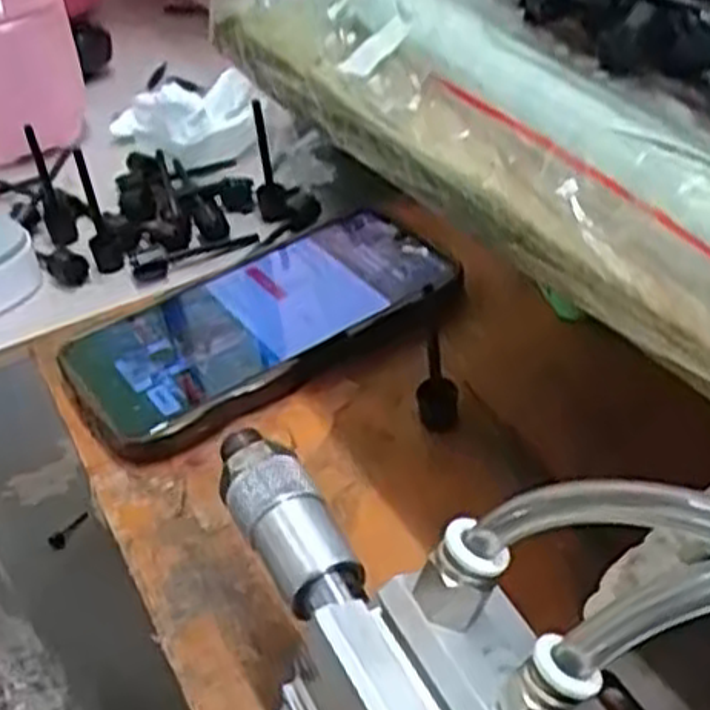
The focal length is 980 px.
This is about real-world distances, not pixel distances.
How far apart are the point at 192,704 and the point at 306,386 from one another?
0.136m

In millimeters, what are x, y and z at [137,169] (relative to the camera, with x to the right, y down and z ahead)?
(-113, -96, 511)

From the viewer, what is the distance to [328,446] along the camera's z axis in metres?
0.372

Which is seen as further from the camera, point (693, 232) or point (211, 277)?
point (211, 277)

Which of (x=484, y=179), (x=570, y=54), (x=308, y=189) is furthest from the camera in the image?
(x=308, y=189)

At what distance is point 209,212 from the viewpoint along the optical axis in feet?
1.622

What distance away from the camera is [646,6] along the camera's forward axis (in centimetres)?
26.6

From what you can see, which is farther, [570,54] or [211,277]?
[211,277]

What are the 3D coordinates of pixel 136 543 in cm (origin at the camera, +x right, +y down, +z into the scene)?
(-7.8, 6.7, 34.9)

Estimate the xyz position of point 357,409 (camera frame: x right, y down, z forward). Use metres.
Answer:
(0.001, 0.021, 0.381)

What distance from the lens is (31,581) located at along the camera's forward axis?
1246mm

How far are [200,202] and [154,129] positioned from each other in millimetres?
70

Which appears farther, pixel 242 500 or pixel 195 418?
pixel 195 418

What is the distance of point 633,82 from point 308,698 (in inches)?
7.14

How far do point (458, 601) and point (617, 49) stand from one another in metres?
0.157

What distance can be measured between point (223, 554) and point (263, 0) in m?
0.195

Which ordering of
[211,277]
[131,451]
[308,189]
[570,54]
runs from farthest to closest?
[308,189] → [211,277] → [131,451] → [570,54]

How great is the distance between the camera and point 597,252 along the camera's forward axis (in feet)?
0.729

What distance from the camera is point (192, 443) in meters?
0.374

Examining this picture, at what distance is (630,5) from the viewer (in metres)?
0.267

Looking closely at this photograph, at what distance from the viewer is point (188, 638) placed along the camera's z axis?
0.316 meters

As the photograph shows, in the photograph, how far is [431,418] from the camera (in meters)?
0.373
